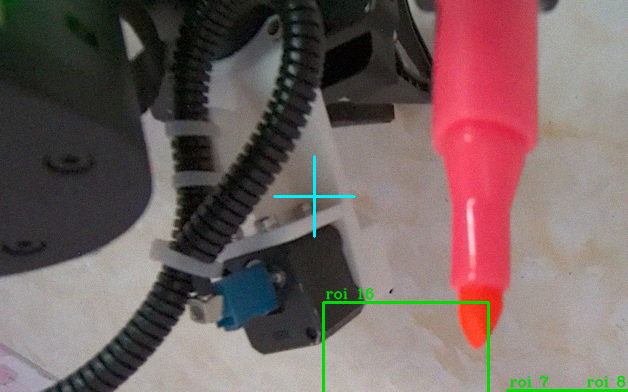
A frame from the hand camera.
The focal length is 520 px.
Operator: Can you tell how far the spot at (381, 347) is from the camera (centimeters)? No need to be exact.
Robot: Its depth is about 34 cm.
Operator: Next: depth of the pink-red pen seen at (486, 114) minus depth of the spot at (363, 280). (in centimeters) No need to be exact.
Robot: -11 cm, approximately.
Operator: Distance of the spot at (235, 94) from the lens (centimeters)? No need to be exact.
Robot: The camera is 19 cm from the spot at (235, 94).
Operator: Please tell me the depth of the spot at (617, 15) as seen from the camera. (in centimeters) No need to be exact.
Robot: About 20 cm from the camera.
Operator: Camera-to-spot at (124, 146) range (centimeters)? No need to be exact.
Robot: Roughly 10 cm.
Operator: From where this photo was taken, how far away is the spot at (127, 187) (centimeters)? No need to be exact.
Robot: The spot at (127, 187) sits about 11 cm away.
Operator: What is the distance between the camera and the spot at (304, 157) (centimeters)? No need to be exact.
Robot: Somewhere near 18 cm.
